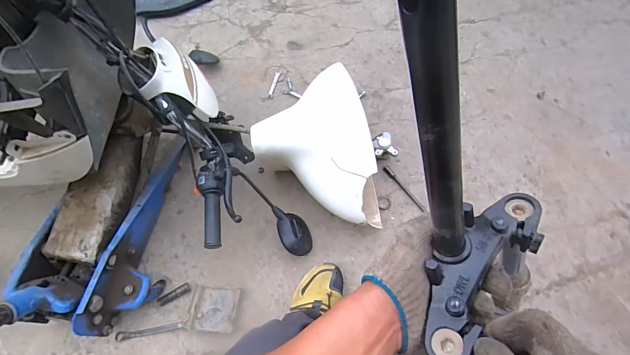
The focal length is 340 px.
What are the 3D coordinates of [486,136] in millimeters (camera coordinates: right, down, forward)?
(523, -124, 1031)

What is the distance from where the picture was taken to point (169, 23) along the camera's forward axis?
1.357m

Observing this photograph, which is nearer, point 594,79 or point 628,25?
point 594,79

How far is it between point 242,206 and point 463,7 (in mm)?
1279

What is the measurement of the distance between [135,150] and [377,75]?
2.482 ft

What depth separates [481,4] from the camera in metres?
1.511

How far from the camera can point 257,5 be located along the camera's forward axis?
4.506 ft

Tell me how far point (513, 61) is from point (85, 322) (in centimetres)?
145.1

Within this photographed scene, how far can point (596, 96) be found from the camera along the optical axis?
45.03 inches

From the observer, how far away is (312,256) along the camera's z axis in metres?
0.861

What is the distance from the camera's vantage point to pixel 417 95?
184 millimetres

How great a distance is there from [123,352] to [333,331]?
752mm

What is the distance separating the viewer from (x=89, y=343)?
31.58 inches

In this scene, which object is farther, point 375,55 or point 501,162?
point 375,55

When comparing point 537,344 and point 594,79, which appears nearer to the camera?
point 537,344

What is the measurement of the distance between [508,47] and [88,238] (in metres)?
1.427

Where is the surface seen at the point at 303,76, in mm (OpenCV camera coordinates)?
(-40, -341, 1145)

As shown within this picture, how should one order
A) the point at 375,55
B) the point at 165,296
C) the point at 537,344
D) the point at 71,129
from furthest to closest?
the point at 375,55, the point at 165,296, the point at 71,129, the point at 537,344

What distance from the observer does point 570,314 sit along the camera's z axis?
780 mm

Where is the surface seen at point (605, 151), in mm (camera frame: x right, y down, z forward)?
(879, -78, 1025)

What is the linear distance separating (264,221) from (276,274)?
0.482ft

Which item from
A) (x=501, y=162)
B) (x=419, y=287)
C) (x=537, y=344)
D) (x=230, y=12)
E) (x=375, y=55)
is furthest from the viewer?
(x=230, y=12)

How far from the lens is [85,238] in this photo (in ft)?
2.472
